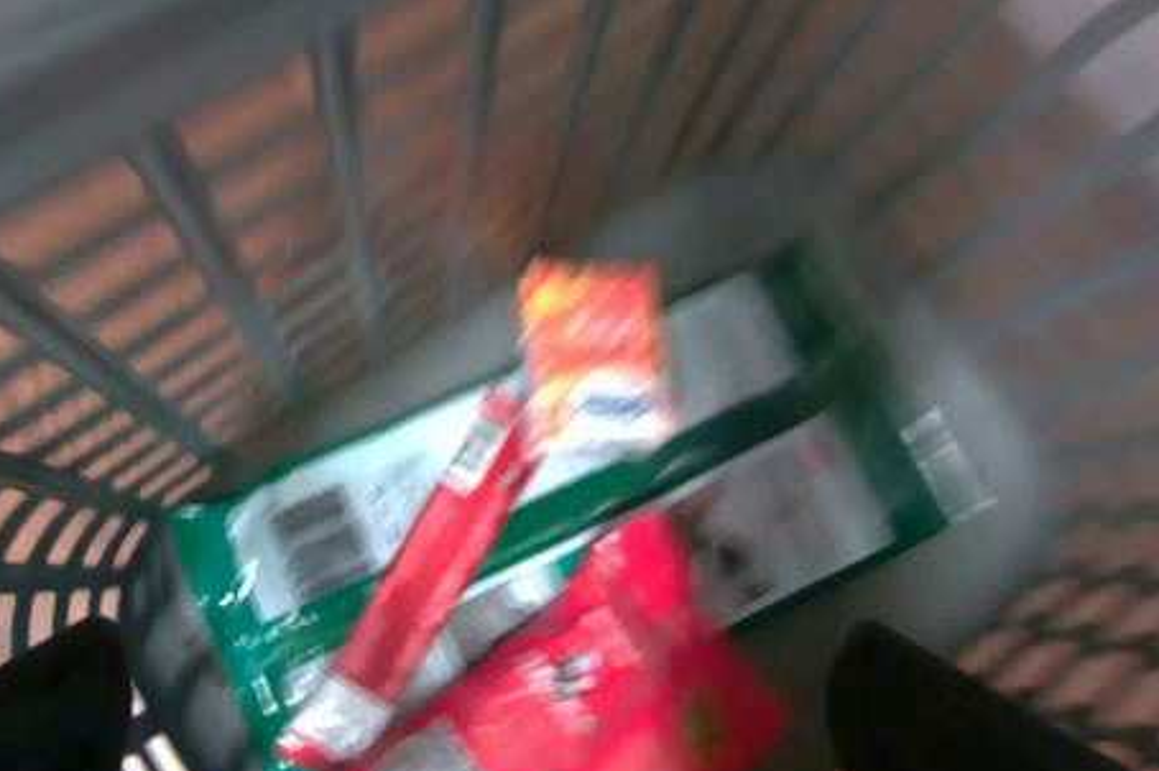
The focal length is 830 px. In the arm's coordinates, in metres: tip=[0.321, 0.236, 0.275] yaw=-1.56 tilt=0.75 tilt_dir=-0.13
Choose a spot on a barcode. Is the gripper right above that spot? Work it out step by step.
Barcode: pixel (317, 524)
Going straight down, the gripper lands at: (388, 628)
Gap right in the image ~ -0.029 m
Gap up in the image ~ 0.038 m
Image right, in the arm's axes = (cos(yaw), sin(yaw)) = (cos(-1.56), sin(-1.56)) = (0.011, -1.000)
Image up, in the arm's axes = (-sin(yaw), cos(yaw)) = (1.000, 0.011)
Move = gap right * image right + gap up * image up = -0.029 * (0.011, -1.000) + 0.038 * (1.000, 0.011) = (0.038, 0.029) m
Goal = tip + move = (0.321, 0.236) + (0.038, 0.029) = (0.359, 0.265) m
Distance to move = sqrt(0.038**2 + 0.029**2) = 0.048 m
Lined up (within 0.02 m)? 0.048 >= 0.02, so no
